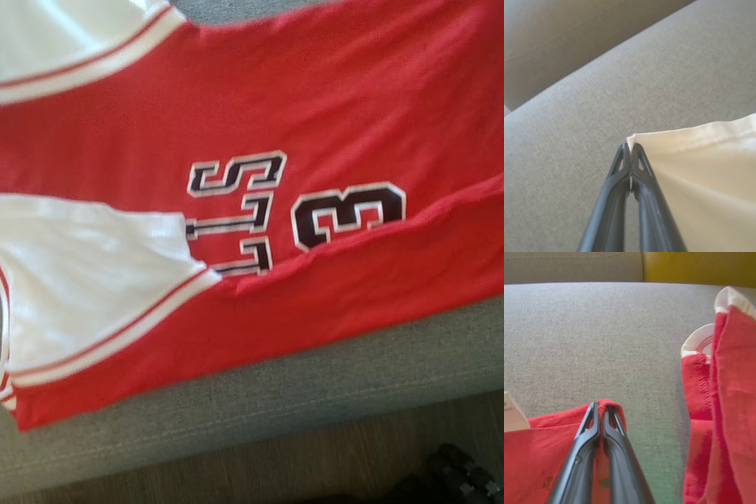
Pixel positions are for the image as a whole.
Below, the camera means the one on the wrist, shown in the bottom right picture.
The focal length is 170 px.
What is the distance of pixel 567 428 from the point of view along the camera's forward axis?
0.361 ft

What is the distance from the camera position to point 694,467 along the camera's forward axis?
0.364ft

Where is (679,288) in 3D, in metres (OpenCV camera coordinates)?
(0.061, -0.114, 0.242)

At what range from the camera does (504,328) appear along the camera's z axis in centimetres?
16.4

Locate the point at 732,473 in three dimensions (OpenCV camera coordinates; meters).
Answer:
(0.052, 0.049, 0.093)

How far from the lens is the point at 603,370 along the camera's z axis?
5.98 inches

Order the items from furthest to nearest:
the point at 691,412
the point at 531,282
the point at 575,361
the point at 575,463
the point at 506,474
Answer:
the point at 531,282 > the point at 575,361 > the point at 691,412 > the point at 506,474 > the point at 575,463

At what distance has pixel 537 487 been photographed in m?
0.09

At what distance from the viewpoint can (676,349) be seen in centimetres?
17.6

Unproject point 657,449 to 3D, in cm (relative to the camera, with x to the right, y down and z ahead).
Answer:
(2.0, 5.1, 12.6)

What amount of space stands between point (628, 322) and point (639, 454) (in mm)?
131

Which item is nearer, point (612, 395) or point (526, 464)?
point (526, 464)

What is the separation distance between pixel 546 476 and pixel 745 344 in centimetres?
15.3

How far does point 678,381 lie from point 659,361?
25 millimetres

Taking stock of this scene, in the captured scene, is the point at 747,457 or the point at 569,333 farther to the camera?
the point at 569,333

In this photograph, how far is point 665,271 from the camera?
37.3 centimetres

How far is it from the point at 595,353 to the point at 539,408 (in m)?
0.07

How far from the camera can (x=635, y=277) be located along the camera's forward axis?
395 mm

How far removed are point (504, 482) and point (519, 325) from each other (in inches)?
5.91

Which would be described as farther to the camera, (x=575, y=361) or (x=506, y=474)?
(x=575, y=361)

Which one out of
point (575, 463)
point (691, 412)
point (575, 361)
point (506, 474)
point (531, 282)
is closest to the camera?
point (575, 463)

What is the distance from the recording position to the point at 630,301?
211 mm

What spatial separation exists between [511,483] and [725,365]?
0.15 m
